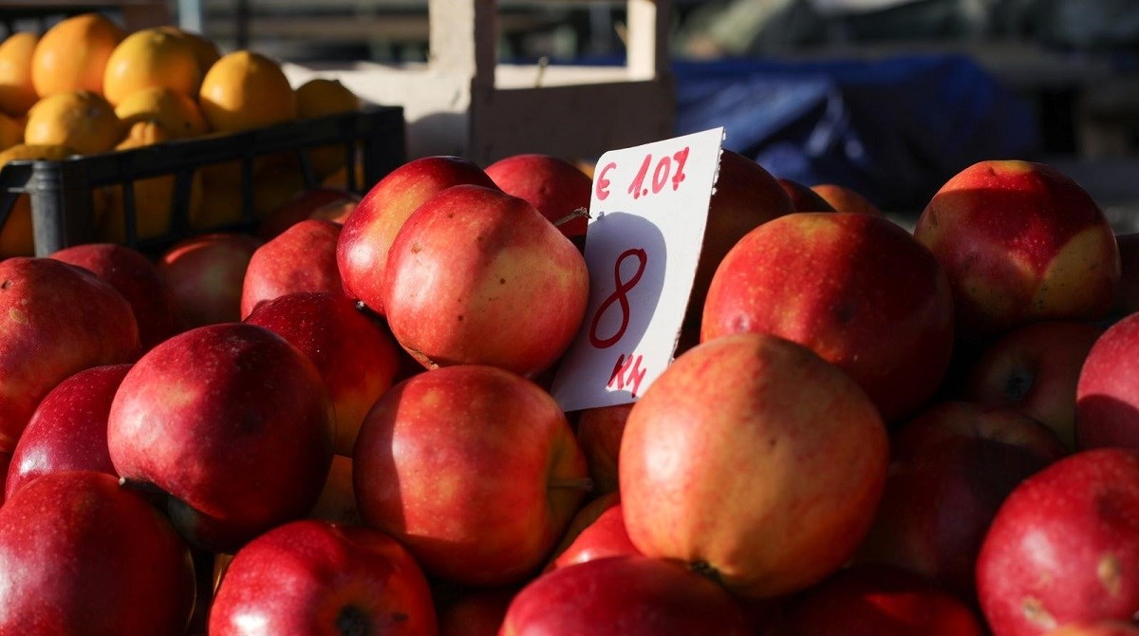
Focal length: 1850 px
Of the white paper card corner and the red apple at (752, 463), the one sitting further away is the white paper card corner.
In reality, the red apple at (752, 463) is 80 millimetres wide.
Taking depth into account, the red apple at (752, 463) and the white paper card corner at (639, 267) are 143 millimetres apart.
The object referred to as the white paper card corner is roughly 104 millimetres long.
